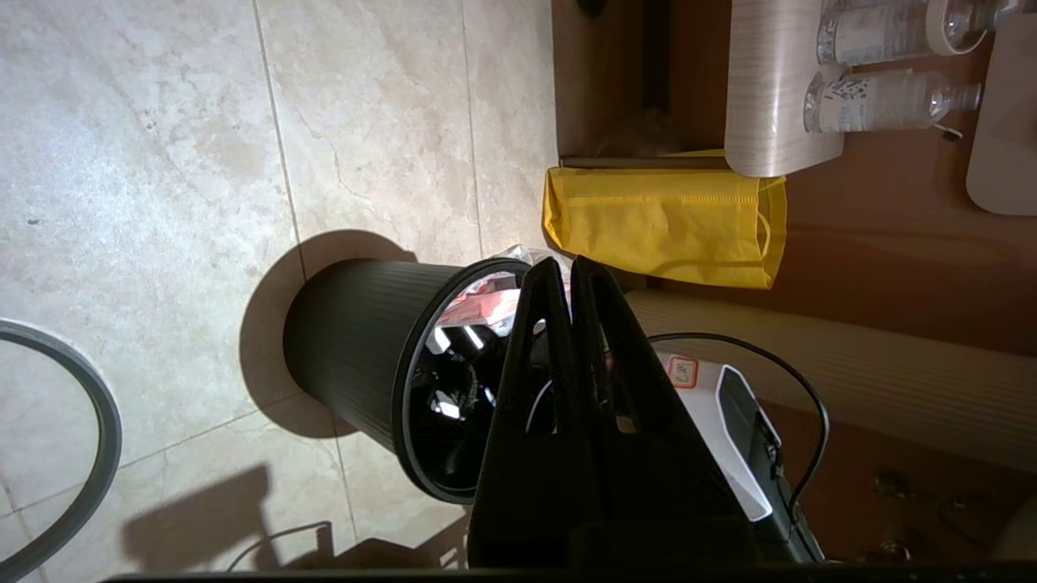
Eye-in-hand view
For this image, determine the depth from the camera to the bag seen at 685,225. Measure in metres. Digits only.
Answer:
0.806
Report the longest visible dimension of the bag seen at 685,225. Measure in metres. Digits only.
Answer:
0.436
